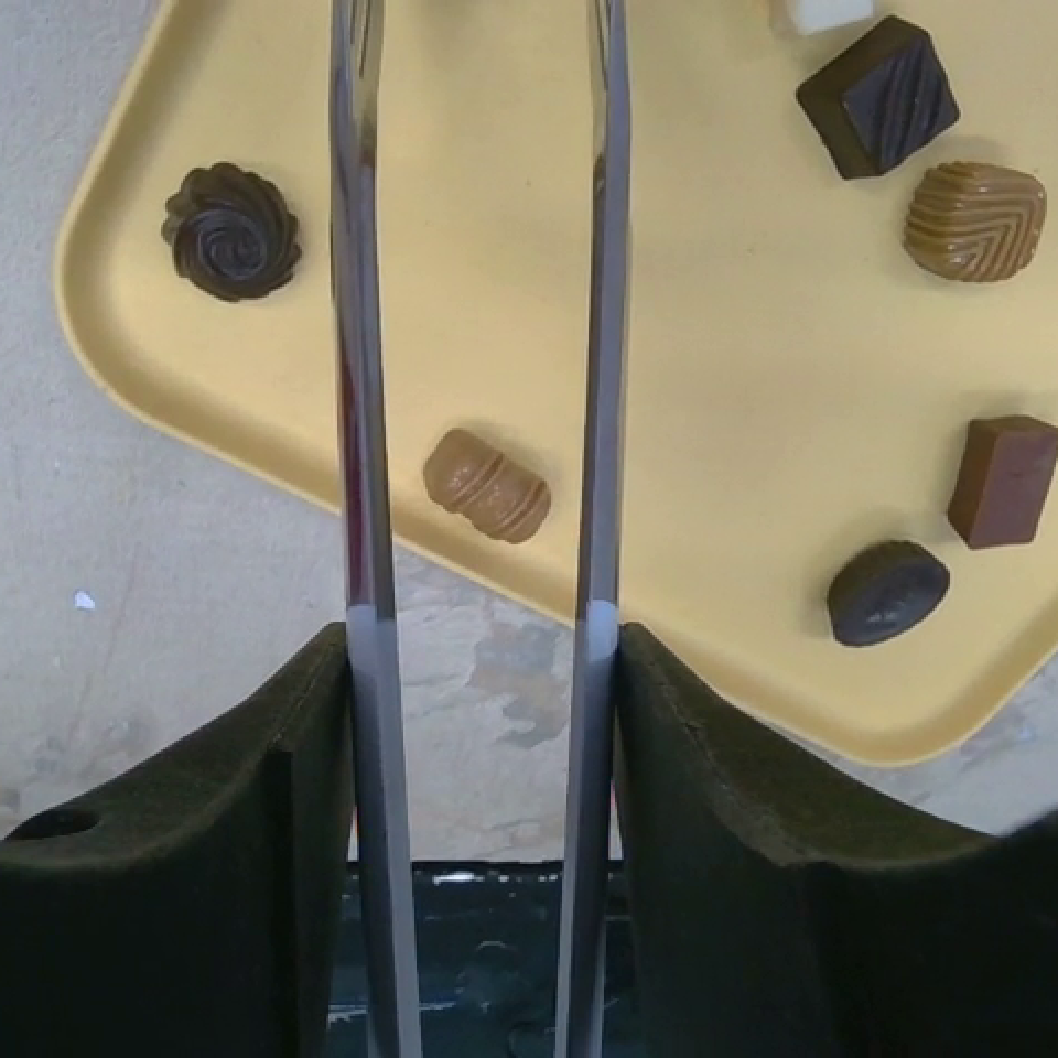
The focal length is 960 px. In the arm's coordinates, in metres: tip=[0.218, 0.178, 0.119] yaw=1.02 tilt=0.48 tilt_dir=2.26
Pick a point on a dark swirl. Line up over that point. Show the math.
Dark swirl: pixel (232, 232)
Going straight down, the gripper lands at: (419, 426)
Error right in the picture ≈ -0.039 m
Error up in the picture ≈ 0.052 m
Picture right, in the arm's axes = (cos(yaw), sin(yaw)) = (cos(1.02), sin(1.02)) = (0.523, 0.852)
Picture up, in the arm's axes = (-sin(yaw), cos(yaw)) = (-0.852, 0.523)
Move = error right * picture right + error up * picture up = -0.039 * (0.523, 0.852) + 0.052 * (-0.852, 0.523) = (-0.065, -0.006) m
Target = tip + move = (0.218, 0.178) + (-0.065, -0.006) = (0.153, 0.172) m
Length of the move = sqrt((-0.065)^2 + (-0.006)^2) = 0.065 m
Lined up before the move (within 0.02 m)? 0.065 >= 0.02, so no
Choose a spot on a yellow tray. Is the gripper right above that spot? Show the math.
Yellow tray: pixel (693, 441)
Going straight down, the gripper lands at: (419, 426)
Error right in the picture ≈ 0.074 m
Error up in the picture ≈ -0.008 m
Picture right, in the arm's axes = (cos(yaw), sin(yaw)) = (cos(1.02), sin(1.02)) = (0.523, 0.852)
Picture up, in the arm's axes = (-sin(yaw), cos(yaw)) = (-0.852, 0.523)
Move = error right * picture right + error up * picture up = 0.074 * (0.523, 0.852) + (-0.008) * (-0.852, 0.523) = (0.046, 0.059) m
Target = tip + move = (0.218, 0.178) + (0.046, 0.059) = (0.264, 0.237) m
Length of the move = sqrt(0.046^2 + 0.059^2) = 0.075 m
Lined up (within 0.02 m)? 0.075 >= 0.02, so no
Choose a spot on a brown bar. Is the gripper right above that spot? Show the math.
Brown bar: pixel (1003, 477)
Going straight down, the gripper lands at: (419, 426)
Error right in the picture ≈ 0.159 m
Error up in the picture ≈ -0.018 m
Picture right, in the arm's axes = (cos(yaw), sin(yaw)) = (cos(1.02), sin(1.02)) = (0.523, 0.852)
Picture up, in the arm's axes = (-sin(yaw), cos(yaw)) = (-0.852, 0.523)
Move = error right * picture right + error up * picture up = 0.159 * (0.523, 0.852) + (-0.018) * (-0.852, 0.523) = (0.098, 0.126) m
Target = tip + move = (0.218, 0.178) + (0.098, 0.126) = (0.316, 0.304) m
Length of the move = sqrt(0.098^2 + 0.126^2) = 0.160 m
Lined up (within 0.02 m)? 0.160 >= 0.02, so no
